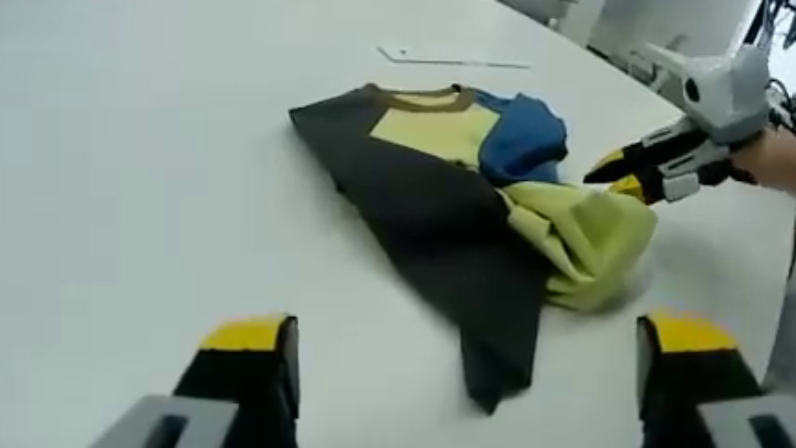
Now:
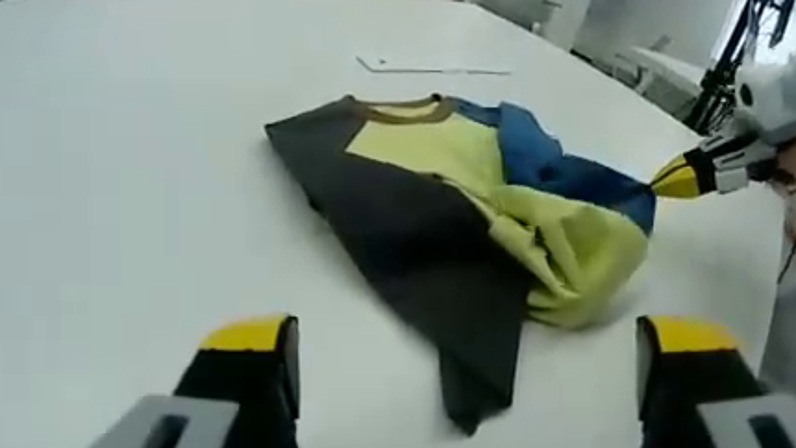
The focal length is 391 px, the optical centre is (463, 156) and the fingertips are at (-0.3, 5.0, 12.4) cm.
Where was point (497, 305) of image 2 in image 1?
[517, 289]
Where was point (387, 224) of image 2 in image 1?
[411, 209]
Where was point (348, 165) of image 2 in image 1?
[373, 150]
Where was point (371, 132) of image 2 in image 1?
[393, 119]
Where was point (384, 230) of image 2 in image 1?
[408, 214]
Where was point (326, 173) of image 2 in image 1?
[352, 157]
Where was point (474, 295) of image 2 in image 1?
[495, 279]
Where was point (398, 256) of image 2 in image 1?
[422, 240]
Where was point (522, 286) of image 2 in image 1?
[541, 272]
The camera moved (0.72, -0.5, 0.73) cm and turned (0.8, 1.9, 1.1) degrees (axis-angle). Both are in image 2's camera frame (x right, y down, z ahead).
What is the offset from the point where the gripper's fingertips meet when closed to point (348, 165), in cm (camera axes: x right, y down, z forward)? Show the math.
Match in image 1: (373, 150)
Lens distortion: too large to triangulate
Estimated depth ≈ 27.2 cm
Right of the camera ≈ -8.2 cm
Down from the camera ≈ 0.7 cm
From the fingertips = (right, down, depth) - fingertips = (-8.2, 0.7, 27.2) - (-0.3, 5.0, 12.4) = (-7.9, -4.3, 14.8) cm
Between the fingers? no
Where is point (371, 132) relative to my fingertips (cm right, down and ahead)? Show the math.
Match in image 1: (393, 119)
Lens distortion: small
With the camera's turn undone = (393, 119) rotated by (-0.8, -1.9, -1.1) degrees = (379, 126)
Parallax in x = 379 - 371 = 8 px, too small to triangulate
Estimated depth ≈ 36.9 cm
Right of the camera ≈ -8.9 cm
Down from the camera ≈ -2.3 cm
From the fingertips = (right, down, depth) - fingertips = (-8.9, -2.3, 36.9) - (-0.3, 5.0, 12.4) = (-8.6, -7.3, 24.5) cm
Between the fingers? no
